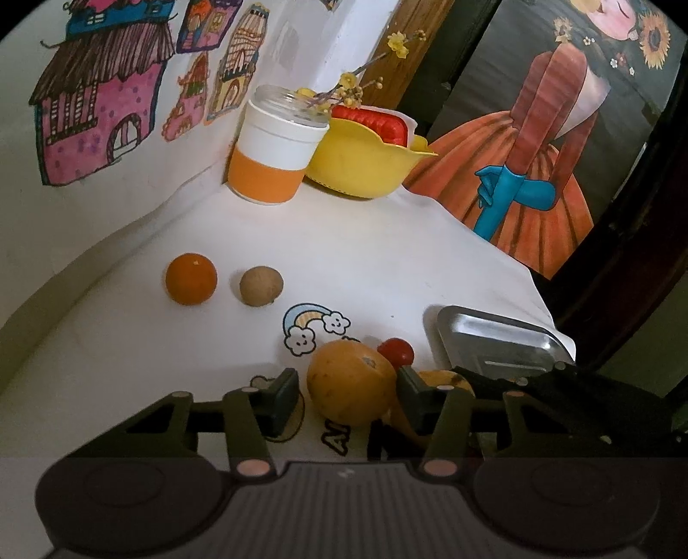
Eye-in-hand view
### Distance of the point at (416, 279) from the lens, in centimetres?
Depth: 32.2 cm.

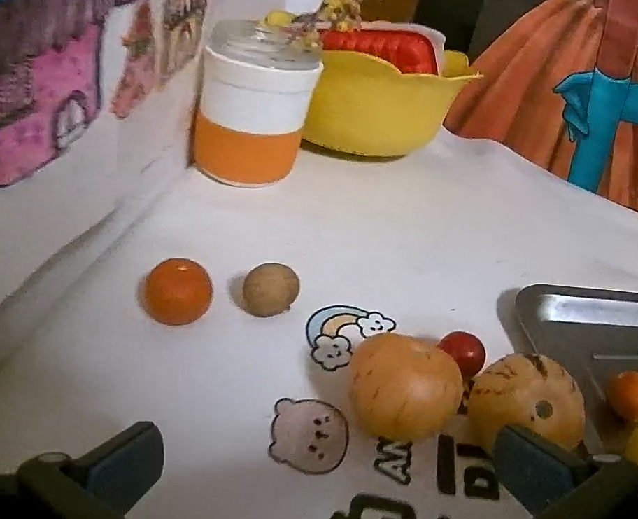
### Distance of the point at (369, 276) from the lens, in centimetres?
Depth: 30.9 cm.

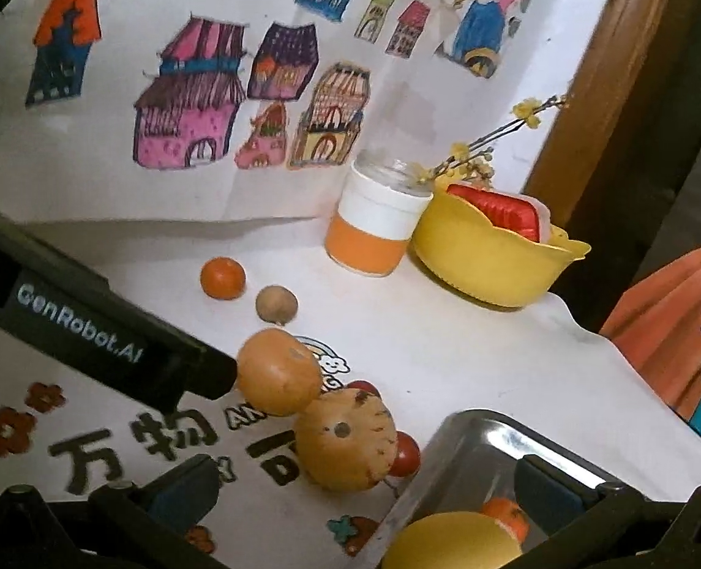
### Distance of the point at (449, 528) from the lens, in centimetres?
Depth: 15.4 cm.

